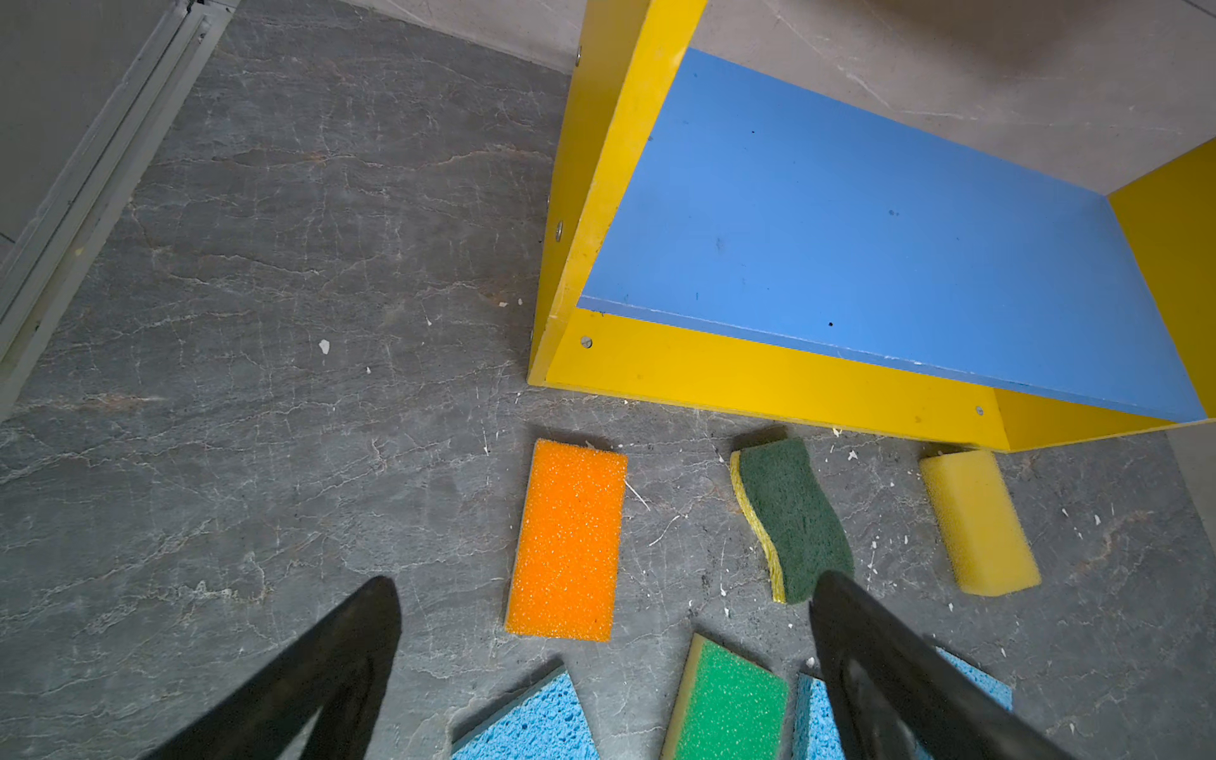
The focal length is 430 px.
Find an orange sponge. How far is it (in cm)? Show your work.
Position in the image: (563, 584)
Opposite edges: (520, 535), (618, 548)
Apparent size = √((618 − 520)² + (548 − 535)²) = 99 px
Actual size ≈ 6.8 cm
Distance = focal length × actual size ÷ apparent size = 430 × 6.8 ÷ 99 = 29.5 cm
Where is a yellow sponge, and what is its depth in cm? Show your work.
Position in the image: (969, 494)
Opposite edges: (942, 535), (1014, 511)
Apparent size = √((1014 − 942)² + (535 − 511)²) = 76 px
Actual size ≈ 6.9 cm
Distance = focal length × actual size ÷ apparent size = 430 × 6.9 ÷ 76 = 39.0 cm
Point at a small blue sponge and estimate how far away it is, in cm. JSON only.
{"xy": [538, 729], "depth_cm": 25.6}
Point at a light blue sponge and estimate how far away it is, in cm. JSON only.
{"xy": [808, 724], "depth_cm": 29.6}
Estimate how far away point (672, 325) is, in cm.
22.9
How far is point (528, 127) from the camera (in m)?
0.420
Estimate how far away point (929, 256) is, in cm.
29.4
